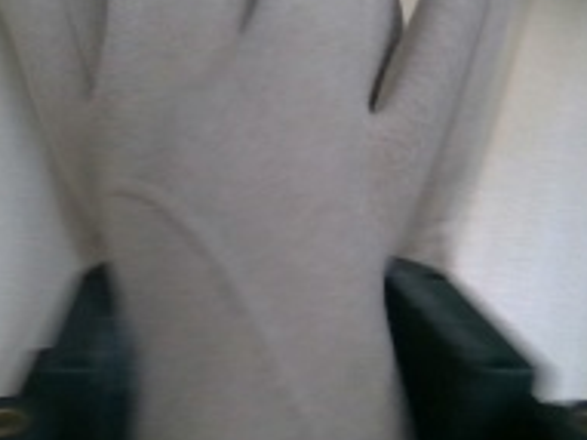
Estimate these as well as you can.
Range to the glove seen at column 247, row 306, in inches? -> 3.4
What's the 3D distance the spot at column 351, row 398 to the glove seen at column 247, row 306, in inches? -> 0.7
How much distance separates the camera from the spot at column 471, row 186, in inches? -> 5.7
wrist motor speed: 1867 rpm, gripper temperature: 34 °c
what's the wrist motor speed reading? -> 1867 rpm
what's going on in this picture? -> a blurry close-up of what looks like a grey fabric glove on a pale surface, with the dark gripper jaws coming in on both sides at the bottom.
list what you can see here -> a grey glove, two dark gripper jaws, a pale surface
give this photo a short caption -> grey glove between gripper jaws
